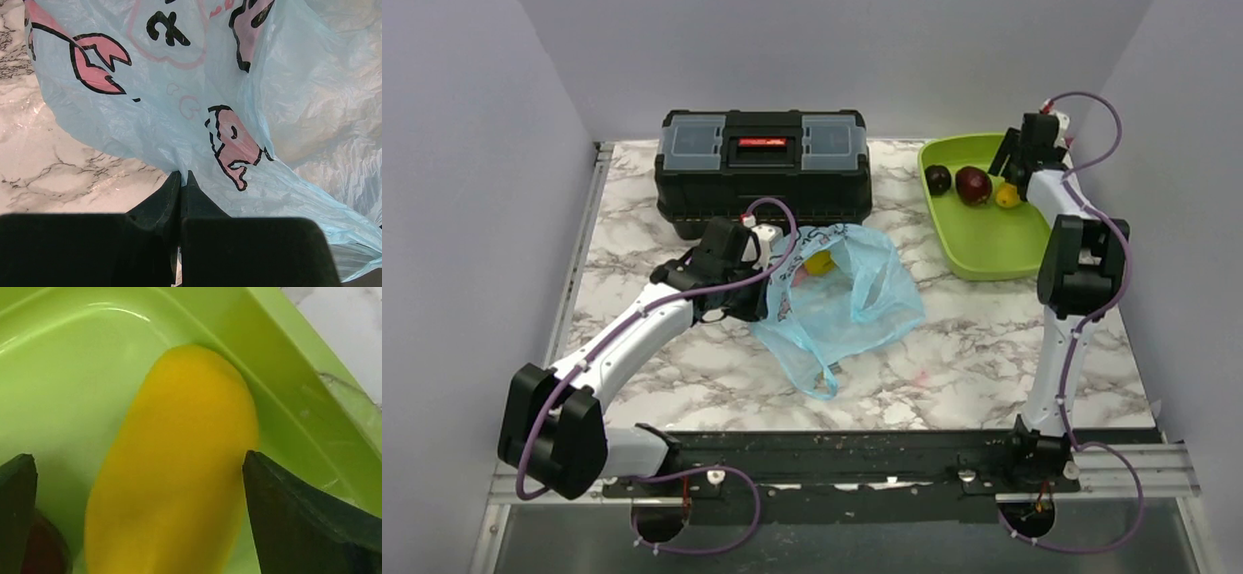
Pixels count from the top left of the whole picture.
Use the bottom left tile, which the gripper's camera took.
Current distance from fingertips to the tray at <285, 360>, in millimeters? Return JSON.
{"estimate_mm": 61}
